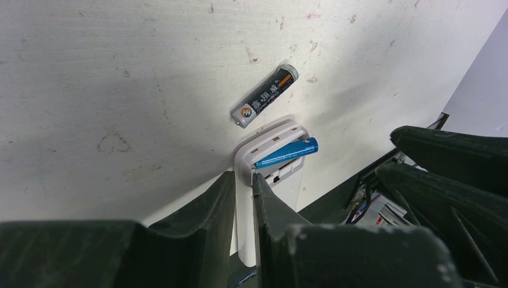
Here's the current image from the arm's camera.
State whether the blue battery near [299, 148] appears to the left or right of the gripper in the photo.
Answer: right
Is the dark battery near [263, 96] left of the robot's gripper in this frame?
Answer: no
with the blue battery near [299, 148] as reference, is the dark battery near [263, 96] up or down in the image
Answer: up
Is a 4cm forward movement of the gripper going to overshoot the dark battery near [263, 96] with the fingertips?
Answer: yes
